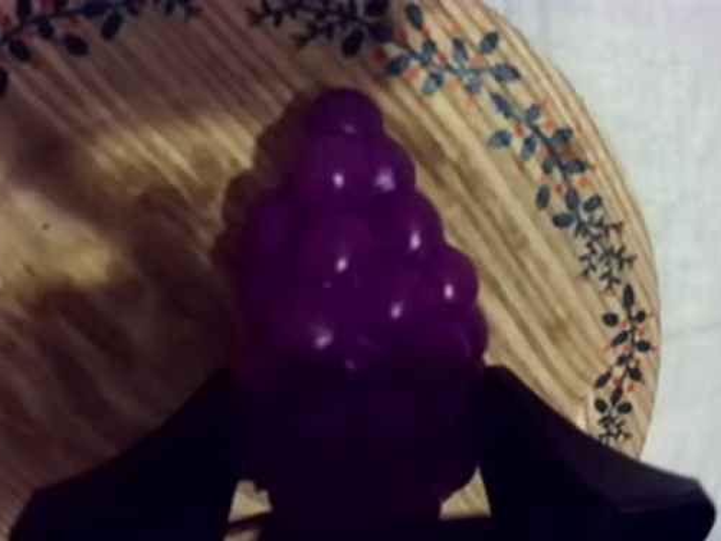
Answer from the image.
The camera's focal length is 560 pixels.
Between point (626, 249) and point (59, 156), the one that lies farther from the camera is point (626, 249).
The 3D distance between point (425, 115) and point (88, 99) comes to 95 mm.
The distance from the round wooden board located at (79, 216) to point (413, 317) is 98 mm.
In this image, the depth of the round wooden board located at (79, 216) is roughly 143 mm.
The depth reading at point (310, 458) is 116 mm.
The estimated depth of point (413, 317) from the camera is 117 mm.
